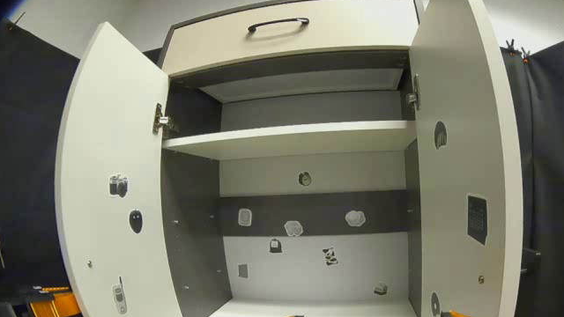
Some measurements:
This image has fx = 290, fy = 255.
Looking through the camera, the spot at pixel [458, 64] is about 216 mm away.
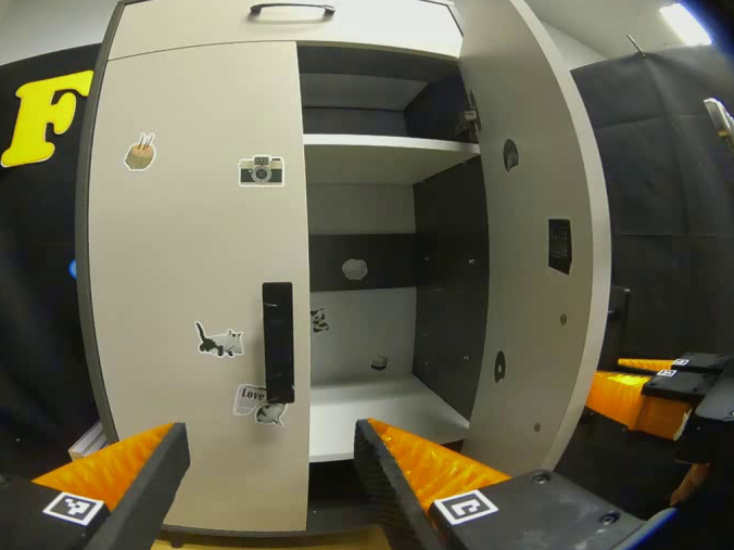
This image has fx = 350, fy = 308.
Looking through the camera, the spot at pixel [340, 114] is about 655 mm away.
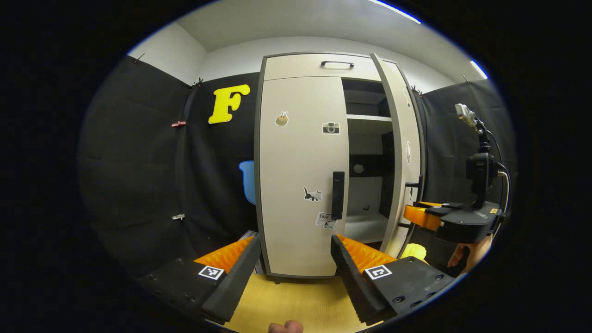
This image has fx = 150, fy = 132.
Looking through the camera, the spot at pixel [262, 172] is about 414 mm away.
